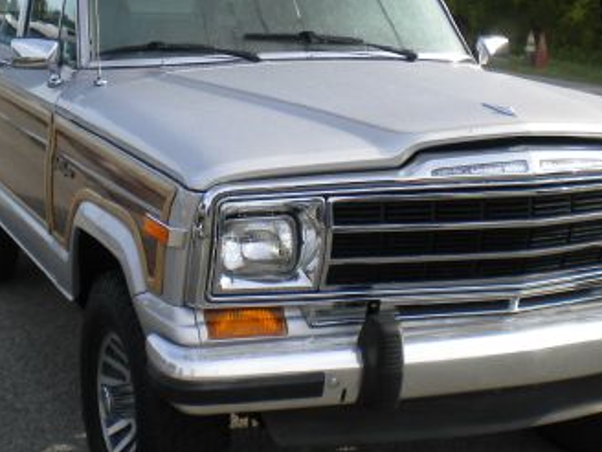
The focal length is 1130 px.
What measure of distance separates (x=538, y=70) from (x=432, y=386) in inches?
784

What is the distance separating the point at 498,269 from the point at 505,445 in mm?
1260

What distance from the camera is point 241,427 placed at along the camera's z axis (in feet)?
14.8

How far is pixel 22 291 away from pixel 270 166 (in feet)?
11.3

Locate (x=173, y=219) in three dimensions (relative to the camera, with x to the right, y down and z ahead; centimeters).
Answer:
(-35, -2, 305)

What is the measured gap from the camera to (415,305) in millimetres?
3272

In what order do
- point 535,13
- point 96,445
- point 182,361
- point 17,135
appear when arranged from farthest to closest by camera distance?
point 535,13 → point 17,135 → point 96,445 → point 182,361

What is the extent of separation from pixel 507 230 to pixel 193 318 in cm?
94

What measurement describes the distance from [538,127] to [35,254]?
7.23 ft

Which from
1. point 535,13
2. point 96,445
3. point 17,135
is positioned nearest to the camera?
point 96,445

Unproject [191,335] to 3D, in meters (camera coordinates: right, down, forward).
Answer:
(-0.29, 0.29, 3.03)

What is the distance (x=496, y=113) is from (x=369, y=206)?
1.89 feet

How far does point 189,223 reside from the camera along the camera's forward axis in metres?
2.99

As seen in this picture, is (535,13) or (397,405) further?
(535,13)

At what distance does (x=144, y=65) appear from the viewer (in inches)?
167

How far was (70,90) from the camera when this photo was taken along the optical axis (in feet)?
13.5

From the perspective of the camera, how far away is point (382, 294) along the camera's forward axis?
3208mm

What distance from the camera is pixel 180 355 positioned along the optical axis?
3.00m

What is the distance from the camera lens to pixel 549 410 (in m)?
3.37

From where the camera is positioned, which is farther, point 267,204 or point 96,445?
point 96,445

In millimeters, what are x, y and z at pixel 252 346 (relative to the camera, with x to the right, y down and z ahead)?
(-133, 327, 3073)

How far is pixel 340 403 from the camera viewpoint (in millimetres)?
3060
